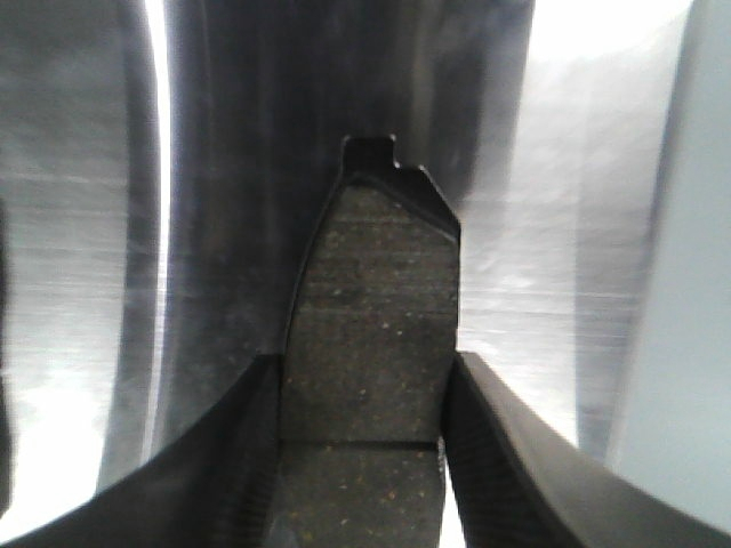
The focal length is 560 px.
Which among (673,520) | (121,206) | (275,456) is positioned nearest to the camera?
(673,520)

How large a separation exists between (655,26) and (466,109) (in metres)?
0.043

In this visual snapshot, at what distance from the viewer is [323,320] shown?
0.113 m

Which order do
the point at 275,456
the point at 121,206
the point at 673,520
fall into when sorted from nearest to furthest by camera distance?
1. the point at 673,520
2. the point at 275,456
3. the point at 121,206

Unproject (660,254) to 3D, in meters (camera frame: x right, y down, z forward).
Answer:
(0.071, -0.001, 0.137)

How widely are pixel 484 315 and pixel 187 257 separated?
75 millimetres

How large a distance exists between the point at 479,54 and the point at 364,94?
27mm

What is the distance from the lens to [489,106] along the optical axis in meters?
0.129

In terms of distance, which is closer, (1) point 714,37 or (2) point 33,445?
(1) point 714,37

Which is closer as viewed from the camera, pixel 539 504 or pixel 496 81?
pixel 539 504

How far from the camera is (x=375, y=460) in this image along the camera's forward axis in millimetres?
118

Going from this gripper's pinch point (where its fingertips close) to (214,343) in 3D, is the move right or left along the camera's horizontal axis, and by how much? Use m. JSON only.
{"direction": "left", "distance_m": 0.039}

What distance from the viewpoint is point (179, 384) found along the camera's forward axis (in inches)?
5.89

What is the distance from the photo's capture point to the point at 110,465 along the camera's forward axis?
0.156m

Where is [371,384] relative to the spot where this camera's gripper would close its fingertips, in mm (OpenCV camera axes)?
(1, -4, -5)

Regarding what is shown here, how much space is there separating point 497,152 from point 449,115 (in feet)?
0.046

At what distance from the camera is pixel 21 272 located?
13.9 cm

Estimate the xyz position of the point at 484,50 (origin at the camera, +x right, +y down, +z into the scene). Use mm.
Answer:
(27, -46, 127)

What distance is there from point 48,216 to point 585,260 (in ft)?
0.425

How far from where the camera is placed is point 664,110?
129 mm

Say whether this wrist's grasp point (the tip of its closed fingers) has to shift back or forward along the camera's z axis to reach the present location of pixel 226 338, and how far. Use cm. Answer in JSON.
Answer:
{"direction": "forward", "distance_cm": 2.5}

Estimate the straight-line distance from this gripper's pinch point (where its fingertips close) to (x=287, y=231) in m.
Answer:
0.044

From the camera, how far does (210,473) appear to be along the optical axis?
0.075 m

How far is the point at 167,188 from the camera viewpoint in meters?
0.137

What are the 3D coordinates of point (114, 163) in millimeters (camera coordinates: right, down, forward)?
(-59, -22, 136)

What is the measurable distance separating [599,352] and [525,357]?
1.8cm

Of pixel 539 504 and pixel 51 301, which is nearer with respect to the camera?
pixel 539 504
